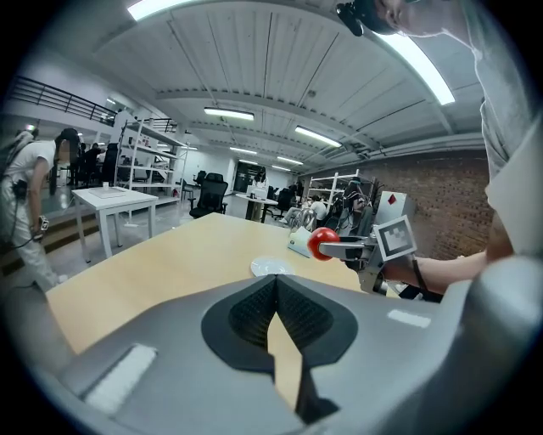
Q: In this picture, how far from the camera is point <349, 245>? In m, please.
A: 0.23 meters
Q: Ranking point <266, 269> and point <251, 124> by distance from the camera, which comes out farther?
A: Point <251, 124>
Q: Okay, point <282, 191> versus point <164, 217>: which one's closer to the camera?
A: Point <164, 217>
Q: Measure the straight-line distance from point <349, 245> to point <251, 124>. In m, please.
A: 4.27 meters
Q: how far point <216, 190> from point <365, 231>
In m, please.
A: 3.09 meters
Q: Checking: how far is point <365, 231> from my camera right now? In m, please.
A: 2.37 meters
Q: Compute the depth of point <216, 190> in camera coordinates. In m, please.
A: 2.18 meters
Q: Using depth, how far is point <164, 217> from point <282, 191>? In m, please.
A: 3.74 meters
